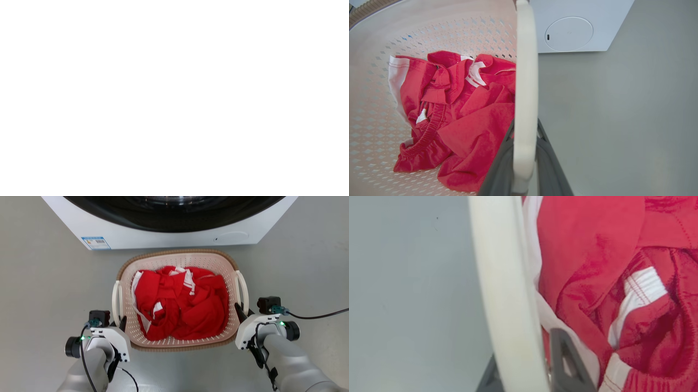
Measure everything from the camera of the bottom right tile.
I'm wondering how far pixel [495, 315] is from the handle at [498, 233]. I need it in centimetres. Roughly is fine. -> about 2 centimetres
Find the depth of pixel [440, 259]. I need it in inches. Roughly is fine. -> about 8 inches
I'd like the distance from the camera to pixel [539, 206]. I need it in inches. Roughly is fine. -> about 7 inches
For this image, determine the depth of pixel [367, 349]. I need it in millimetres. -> about 194 millimetres
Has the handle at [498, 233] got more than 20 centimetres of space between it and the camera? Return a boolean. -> false
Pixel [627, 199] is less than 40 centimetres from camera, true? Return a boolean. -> true
